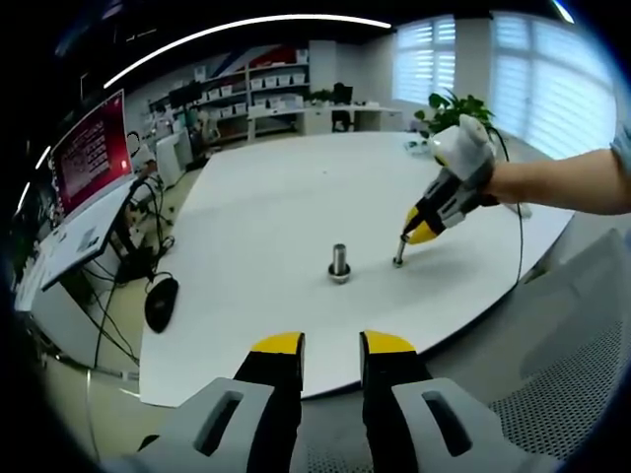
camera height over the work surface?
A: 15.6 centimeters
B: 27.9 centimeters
B
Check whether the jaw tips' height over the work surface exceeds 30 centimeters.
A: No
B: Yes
A
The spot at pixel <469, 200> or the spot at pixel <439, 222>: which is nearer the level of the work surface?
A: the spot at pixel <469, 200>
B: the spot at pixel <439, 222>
B
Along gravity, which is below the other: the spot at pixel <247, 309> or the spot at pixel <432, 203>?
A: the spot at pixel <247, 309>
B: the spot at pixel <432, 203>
A
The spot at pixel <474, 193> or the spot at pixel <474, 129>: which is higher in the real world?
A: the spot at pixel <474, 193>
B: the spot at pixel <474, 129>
B
